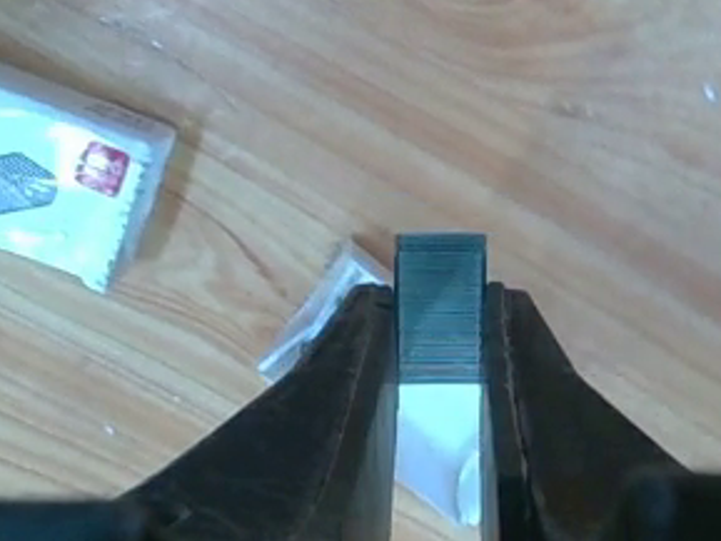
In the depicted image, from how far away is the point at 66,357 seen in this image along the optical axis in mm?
231

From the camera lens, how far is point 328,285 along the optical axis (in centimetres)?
21.3

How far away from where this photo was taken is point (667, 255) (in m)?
0.21

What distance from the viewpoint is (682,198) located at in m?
0.21

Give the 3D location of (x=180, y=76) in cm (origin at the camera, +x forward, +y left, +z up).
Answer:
(20.9, 3.5, 3.8)

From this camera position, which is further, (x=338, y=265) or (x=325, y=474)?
(x=338, y=265)

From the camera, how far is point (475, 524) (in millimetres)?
225

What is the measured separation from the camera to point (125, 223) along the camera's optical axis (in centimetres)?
20.0

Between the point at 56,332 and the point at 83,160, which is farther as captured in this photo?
the point at 56,332

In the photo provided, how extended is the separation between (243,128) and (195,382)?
0.183 ft

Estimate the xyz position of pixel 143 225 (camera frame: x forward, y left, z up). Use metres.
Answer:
(0.216, 0.043, 0.009)

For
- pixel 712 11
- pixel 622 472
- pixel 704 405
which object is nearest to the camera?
pixel 622 472

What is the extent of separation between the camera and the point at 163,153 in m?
0.20

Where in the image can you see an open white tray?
(315, 325)

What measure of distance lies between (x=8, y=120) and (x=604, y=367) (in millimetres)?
125

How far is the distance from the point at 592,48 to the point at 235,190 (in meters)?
0.07

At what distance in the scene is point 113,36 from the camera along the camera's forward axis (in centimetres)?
20.7

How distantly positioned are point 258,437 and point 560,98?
12.6 cm
